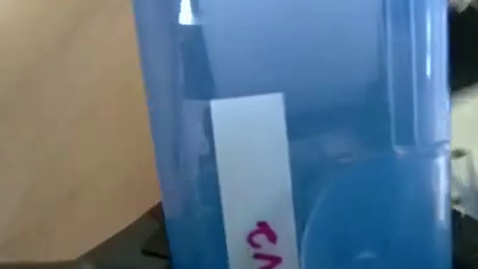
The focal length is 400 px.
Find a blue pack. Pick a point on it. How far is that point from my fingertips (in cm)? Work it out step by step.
Where the fingertips would meet: at (294, 181), depth: about 11.0 cm
Blue pack: at (291, 106), depth: about 5.6 cm
Forward = object depth - fingertip depth = 5.6 - 11.0 = -5.4 cm
Right of the fingertips: about -0.5 cm
Down from the fingertips: about -2.0 cm
Total distance = sqrt(forward^2 + right^2 + down^2) = sqrt((-5.4)^2 + (-0.5)^2 + (-2.0)^2) = 5.8 cm
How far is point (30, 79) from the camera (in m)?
0.177
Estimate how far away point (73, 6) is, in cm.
19.8
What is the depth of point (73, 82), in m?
0.192
